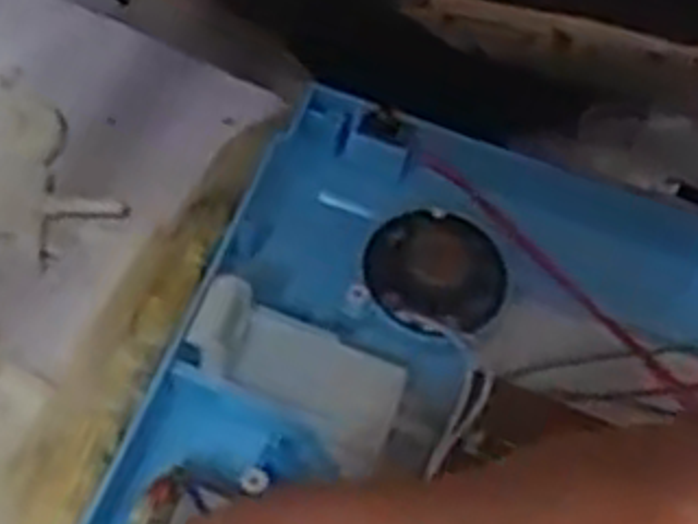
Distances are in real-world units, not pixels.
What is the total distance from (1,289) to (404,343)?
0.098 m

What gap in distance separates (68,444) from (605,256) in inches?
4.63

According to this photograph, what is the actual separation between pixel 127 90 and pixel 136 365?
111mm

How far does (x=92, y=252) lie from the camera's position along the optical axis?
311mm

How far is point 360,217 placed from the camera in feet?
0.916

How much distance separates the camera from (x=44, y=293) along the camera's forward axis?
306 millimetres

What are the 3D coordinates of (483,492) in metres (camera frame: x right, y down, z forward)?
(0.015, 0.027, 0.164)

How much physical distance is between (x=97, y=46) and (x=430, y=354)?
0.135 meters

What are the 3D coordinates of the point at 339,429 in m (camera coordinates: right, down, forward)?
(-0.002, 0.031, 0.251)

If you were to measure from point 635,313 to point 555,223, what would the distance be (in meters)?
0.024

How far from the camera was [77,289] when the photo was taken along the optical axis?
307 millimetres

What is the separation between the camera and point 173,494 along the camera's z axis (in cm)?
22.9

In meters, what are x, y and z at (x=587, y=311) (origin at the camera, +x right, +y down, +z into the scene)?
(0.047, 0.009, 0.277)

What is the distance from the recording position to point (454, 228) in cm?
27.8

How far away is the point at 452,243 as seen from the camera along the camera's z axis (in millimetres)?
273

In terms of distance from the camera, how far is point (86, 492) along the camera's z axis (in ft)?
0.775

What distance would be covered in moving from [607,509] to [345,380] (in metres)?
0.099

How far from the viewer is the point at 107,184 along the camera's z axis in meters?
0.324
